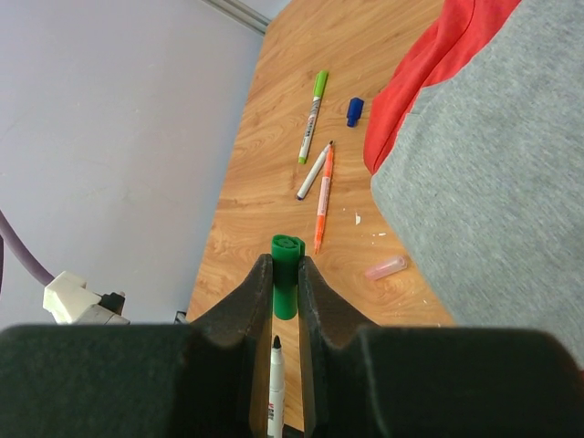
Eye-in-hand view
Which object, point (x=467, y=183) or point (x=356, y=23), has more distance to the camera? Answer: Between point (x=467, y=183) and point (x=356, y=23), the one lying at greater depth is point (x=356, y=23).
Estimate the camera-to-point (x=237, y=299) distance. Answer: The z-distance from the camera to point (x=237, y=299) is 97 mm.
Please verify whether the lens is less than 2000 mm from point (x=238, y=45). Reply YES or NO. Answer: YES
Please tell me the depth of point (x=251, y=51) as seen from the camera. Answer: In this image, the depth of point (x=251, y=51) is roughly 885 mm.
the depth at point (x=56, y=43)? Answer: Point (x=56, y=43) lies at roughly 687 mm from the camera.
